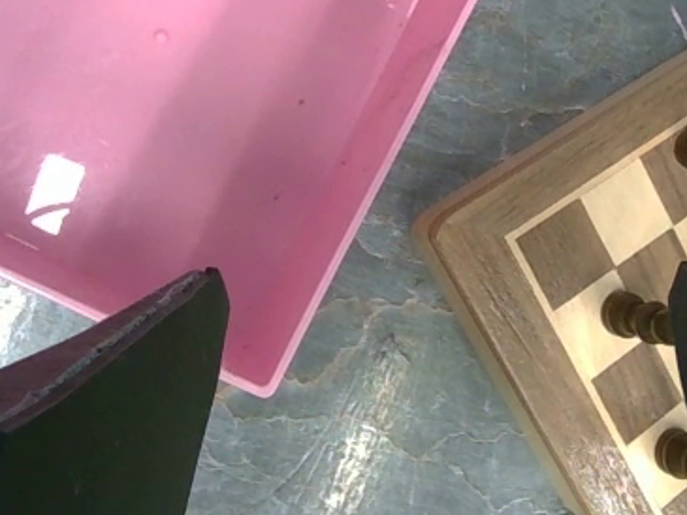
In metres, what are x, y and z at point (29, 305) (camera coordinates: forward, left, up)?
(0.278, 0.099, -0.015)

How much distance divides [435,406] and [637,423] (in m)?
0.08

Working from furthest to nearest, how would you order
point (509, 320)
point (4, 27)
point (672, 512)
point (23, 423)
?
point (672, 512) > point (509, 320) > point (4, 27) > point (23, 423)

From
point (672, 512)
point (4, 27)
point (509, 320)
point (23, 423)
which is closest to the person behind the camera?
point (23, 423)

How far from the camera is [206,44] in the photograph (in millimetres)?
279

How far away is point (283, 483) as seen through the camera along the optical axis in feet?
0.98

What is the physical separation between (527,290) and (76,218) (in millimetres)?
154

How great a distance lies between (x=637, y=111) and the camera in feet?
0.96

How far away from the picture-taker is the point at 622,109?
11.49 inches

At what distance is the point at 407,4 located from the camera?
294 mm

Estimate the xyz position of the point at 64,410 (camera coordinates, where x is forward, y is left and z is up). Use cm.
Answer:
(9.3, 2.9, -1.6)

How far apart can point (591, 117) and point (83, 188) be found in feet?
0.59

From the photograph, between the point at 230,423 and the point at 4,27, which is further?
the point at 230,423

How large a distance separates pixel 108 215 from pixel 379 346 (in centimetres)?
10.5

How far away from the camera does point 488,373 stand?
31.4 cm

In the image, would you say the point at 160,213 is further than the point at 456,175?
No

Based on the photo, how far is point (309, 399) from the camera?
0.30 m

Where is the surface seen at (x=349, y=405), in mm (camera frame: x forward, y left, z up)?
(304, -3, -53)

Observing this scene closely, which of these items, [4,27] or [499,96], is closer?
[4,27]

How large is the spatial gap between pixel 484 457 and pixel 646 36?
0.602 feet

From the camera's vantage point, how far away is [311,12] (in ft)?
0.94

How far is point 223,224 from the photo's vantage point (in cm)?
28.4

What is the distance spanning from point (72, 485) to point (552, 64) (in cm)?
26.3
